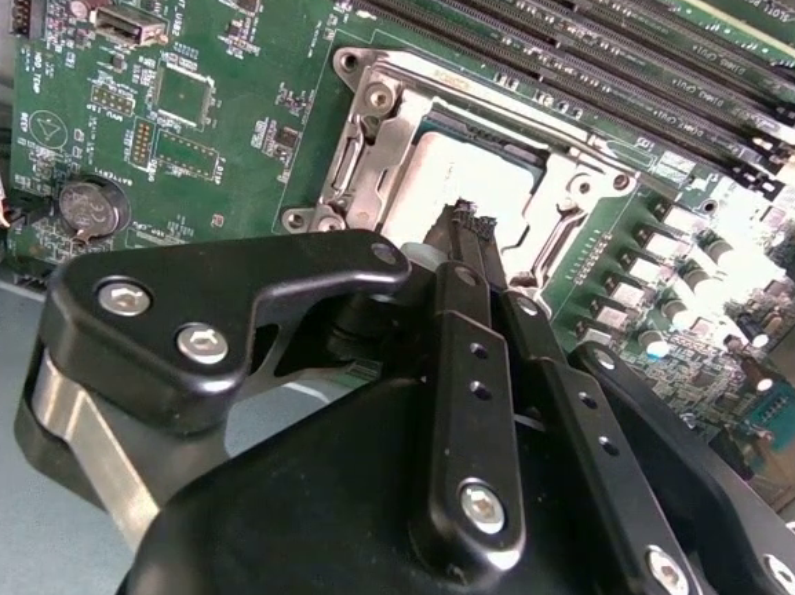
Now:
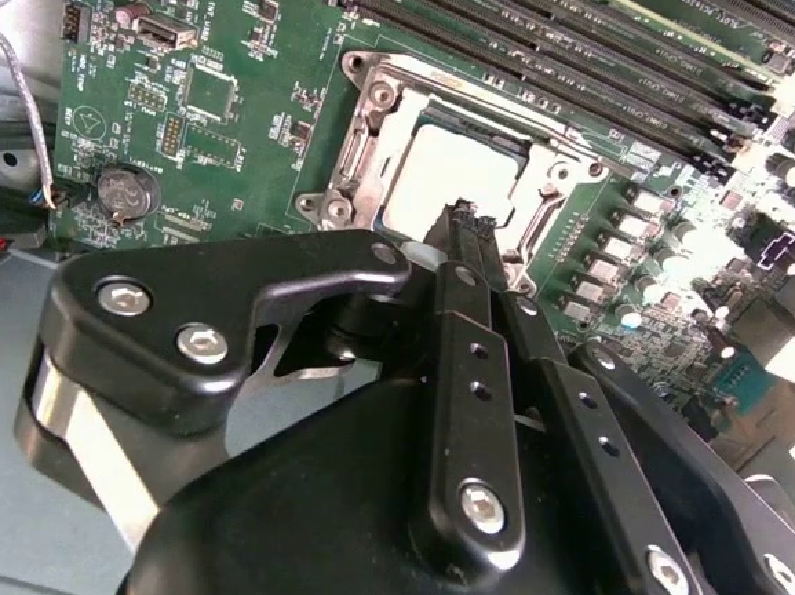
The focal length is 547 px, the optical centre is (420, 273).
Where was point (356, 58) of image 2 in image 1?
[349, 56]
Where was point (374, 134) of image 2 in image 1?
[369, 142]
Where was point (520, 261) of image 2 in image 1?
[534, 283]
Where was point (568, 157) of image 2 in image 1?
[590, 169]
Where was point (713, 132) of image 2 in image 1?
[756, 141]
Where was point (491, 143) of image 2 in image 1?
[502, 153]
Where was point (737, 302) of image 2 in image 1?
[776, 328]
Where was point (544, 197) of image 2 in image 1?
[563, 213]
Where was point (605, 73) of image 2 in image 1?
[634, 73]
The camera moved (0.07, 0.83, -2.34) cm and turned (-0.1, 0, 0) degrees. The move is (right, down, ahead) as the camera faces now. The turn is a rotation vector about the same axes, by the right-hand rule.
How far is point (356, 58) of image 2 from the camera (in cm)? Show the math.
Match in image 1: (349, 56)
Lens distortion: small
Without the rotation = (349, 56) rotated by (0.1, 0, 0) degrees = (349, 55)
Parallax in x = 349 - 356 = -7 px, too small to triangulate
Depth by eye ~ 18.7 cm
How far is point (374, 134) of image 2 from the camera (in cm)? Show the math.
Match in image 1: (369, 142)
Lens distortion: small
Without the rotation = (369, 142) rotated by (0.1, 0, 0) degrees = (369, 141)
Parallax in y = 141 - 134 = 7 px, too small to triangulate
Depth by eye ~ 19.5 cm
